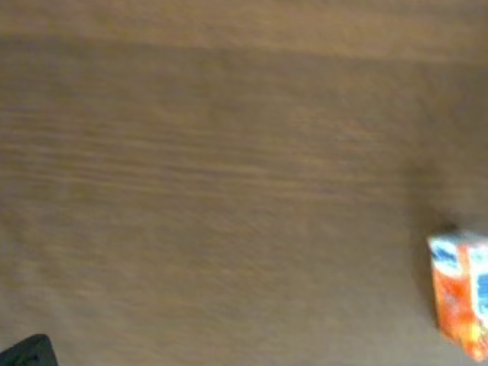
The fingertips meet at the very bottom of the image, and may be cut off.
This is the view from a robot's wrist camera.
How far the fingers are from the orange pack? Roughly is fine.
Approximately 0.23 m.
